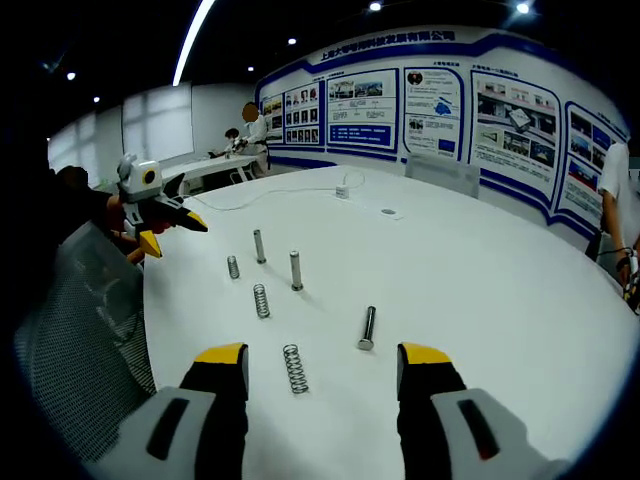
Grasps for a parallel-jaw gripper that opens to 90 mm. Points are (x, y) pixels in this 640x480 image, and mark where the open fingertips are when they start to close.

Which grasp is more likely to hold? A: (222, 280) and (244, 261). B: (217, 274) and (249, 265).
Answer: B

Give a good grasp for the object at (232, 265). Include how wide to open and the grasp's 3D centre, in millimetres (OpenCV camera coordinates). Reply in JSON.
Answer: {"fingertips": [[223, 270], [244, 266]], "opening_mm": 37, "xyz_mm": [-149, 35, 326]}

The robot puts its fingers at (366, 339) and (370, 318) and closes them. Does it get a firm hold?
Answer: No

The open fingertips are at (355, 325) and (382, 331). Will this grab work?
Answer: Yes

